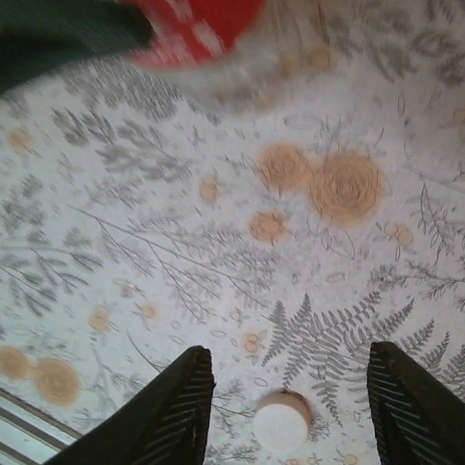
Direction to move the gripper sideways, toward the floral cloth seen at <405, 205>: right.
The horizontal direction the floral cloth seen at <405, 205> must move in the image to reach the white cap seen at <283, 420> is left.
The way the floral cloth seen at <405, 205> must go, vertically in the frame, to land at the white cap seen at <283, 420> is down.
